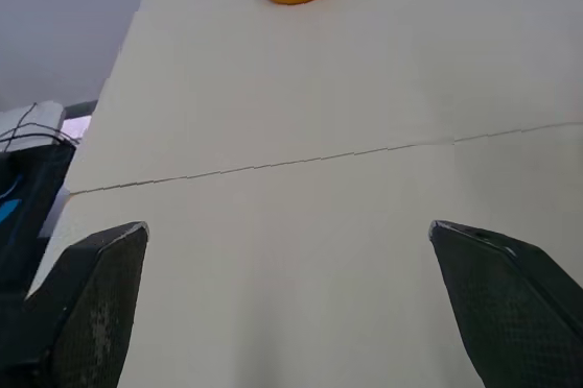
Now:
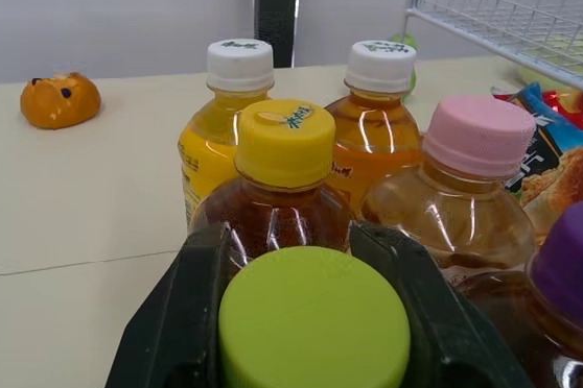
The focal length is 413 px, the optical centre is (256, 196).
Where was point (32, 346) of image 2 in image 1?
[413, 223]
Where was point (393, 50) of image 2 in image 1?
out of view
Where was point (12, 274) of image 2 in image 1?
[344, 150]
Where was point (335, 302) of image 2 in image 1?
out of view
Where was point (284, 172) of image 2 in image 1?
out of view
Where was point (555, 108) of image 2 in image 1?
out of view
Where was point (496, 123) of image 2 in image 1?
out of view
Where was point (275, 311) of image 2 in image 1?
out of view
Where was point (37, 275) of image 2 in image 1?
[372, 151]
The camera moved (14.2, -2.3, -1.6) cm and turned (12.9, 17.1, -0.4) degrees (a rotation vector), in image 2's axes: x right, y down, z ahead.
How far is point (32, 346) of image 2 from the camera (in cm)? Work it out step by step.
Same point in image 1: (413, 223)
Lens distortion: small
Without the rotation = (413, 223) rotated by (-12.9, -17.1, 0.4) degrees = (285, 316)
Disparity in x = 285 - 32 = 253 px
Pixels from centre = 285 - 256 = 29 px
Depth = (focal length × move right - pixels from centre × move ahead) / disparity = (413 × 14.2 - 29 × (-1.6)) / 253 = (5864.6 - (-46.4)) / 253 = 5911 / 253 = 23.4 cm
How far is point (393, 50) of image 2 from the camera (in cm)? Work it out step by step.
Same point in image 1: out of view, so can't triangulate
Depth by eye ≈ 18.1 cm
